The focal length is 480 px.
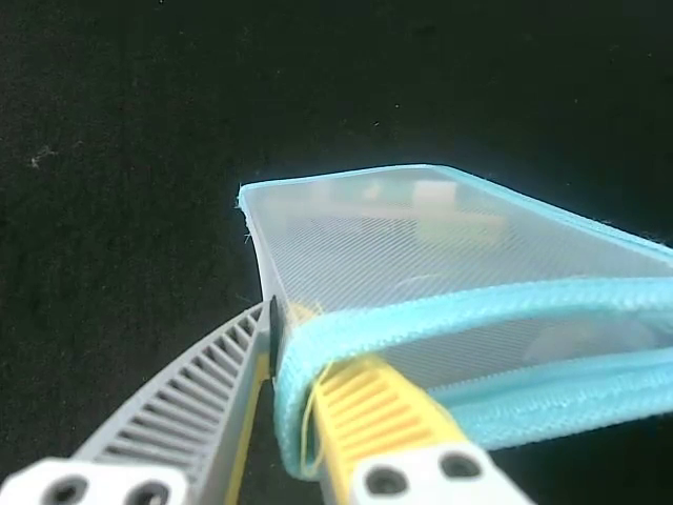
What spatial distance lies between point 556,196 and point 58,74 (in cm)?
38.7

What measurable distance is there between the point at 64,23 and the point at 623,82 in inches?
17.81

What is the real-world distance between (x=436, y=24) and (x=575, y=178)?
16.8 centimetres

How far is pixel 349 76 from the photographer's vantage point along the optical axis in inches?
14.56

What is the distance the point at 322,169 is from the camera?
1.097ft

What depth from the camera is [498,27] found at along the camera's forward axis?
0.38 meters

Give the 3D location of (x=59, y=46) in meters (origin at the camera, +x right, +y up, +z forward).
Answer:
(-0.221, 0.166, 0.399)

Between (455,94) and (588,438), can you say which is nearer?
(588,438)

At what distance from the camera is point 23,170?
1.135 feet

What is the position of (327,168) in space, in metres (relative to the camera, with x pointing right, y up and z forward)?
(0.002, 0.054, 0.334)

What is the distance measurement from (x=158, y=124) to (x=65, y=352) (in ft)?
0.57

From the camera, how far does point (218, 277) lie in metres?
0.30

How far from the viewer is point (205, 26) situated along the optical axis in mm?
400

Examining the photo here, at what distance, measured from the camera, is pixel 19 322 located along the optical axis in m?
0.30

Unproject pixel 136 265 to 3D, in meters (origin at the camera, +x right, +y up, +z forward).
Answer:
(-0.122, -0.012, 0.310)

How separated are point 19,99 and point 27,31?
7.9 centimetres

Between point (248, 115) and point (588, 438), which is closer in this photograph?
point (588, 438)

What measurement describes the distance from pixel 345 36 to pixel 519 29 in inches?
5.44

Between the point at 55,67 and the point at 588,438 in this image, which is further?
the point at 55,67

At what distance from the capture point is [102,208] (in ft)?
1.08

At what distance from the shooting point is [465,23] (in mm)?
387
